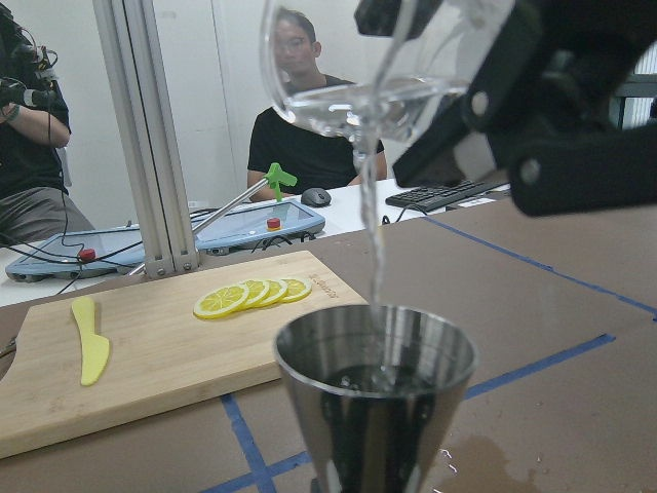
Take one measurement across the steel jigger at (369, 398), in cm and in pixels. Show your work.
Actual size ≈ 3.8 cm
Edge pixels: (290, 398), (462, 398)
Size in pixels = 462 - 290 = 172 px
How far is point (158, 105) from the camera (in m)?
0.556
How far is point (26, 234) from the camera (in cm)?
131.6
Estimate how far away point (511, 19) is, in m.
0.085
